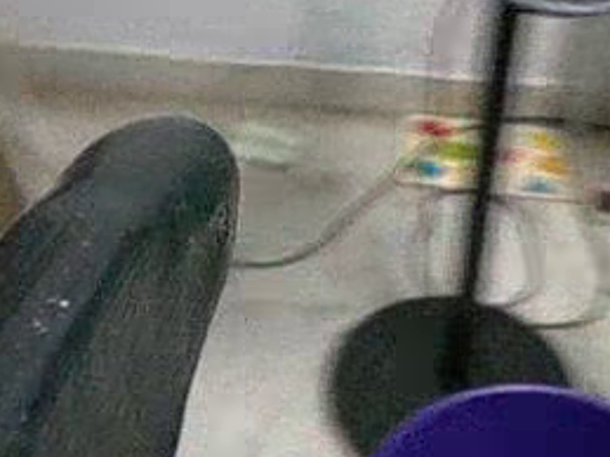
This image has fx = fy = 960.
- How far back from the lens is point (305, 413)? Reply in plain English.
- Along the camera's viewing axis, point (305, 413) is 1.08 m out.
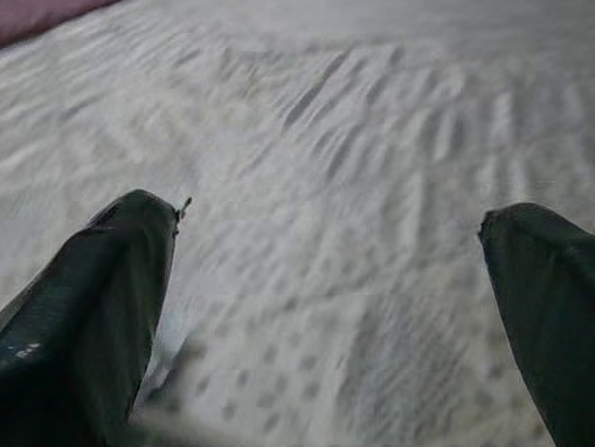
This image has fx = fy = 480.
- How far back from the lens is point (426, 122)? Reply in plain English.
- Along the camera's viewing axis, point (426, 122) is 0.48 m out.
